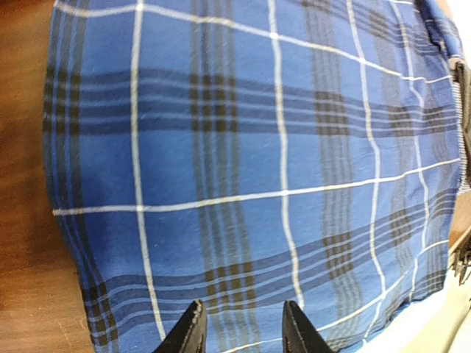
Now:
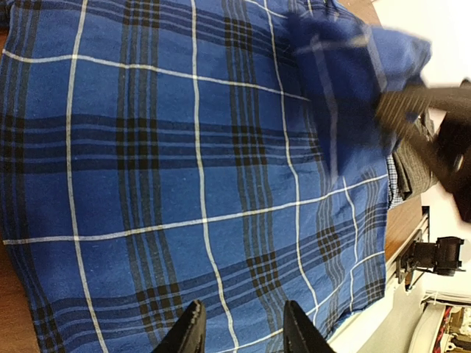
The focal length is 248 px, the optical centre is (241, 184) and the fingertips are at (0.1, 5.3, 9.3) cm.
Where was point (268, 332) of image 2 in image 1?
[335, 319]
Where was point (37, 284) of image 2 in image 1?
[90, 261]
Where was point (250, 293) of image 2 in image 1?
[324, 275]
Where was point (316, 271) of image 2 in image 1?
[387, 255]
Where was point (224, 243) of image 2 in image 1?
[303, 219]
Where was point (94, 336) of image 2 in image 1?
[151, 317]
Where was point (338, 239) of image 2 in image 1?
[410, 223]
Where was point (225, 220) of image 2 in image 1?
[306, 194]
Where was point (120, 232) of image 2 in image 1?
[192, 202]
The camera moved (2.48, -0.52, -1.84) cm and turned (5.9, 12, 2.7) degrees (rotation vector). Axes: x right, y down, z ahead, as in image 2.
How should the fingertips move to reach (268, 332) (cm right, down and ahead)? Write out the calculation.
Match in image 1: (335, 319)
Lens distortion: too large to triangulate
Depth: about 20.6 cm
Right of the camera: about 2.5 cm
Down from the camera: about 14.1 cm
From the fingertips = (right, down, depth) - fingertips = (2.5, 14.1, 20.6) - (0.1, 5.3, 9.3) = (2.4, 8.8, 11.3) cm
Would closing now pinch that exact spot? no
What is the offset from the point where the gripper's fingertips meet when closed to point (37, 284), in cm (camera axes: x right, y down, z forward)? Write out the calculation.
Match in image 1: (90, 261)
Lens distortion: too large to triangulate
Depth: about 11.5 cm
Right of the camera: about -13.4 cm
Down from the camera: about 6.6 cm
From the fingertips = (right, down, depth) - fingertips = (-13.4, 6.6, 11.5) - (0.1, 5.3, 9.3) = (-13.5, 1.3, 2.2) cm
Would closing now pinch that exact spot? no
